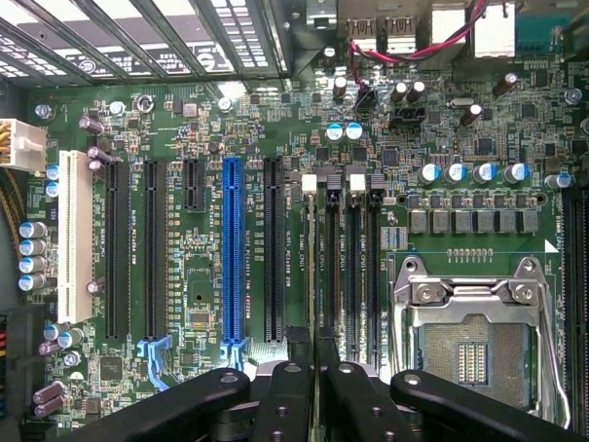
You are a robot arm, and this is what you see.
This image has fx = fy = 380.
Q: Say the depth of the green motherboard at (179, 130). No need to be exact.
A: Approx. 20 centimeters
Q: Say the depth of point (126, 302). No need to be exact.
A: Approx. 20 centimeters
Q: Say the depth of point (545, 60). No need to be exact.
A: Approx. 19 centimeters
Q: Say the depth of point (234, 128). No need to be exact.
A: Approx. 20 centimeters
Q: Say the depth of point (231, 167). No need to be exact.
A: Approx. 19 centimeters
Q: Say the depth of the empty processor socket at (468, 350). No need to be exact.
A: Approx. 18 centimeters
